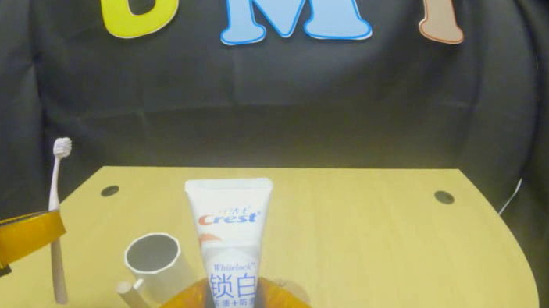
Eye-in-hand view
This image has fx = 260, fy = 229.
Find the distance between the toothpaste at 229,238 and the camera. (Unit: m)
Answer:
~0.112 m
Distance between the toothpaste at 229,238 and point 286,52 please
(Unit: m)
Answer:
~0.560 m
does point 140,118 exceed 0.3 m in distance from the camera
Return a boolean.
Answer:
True
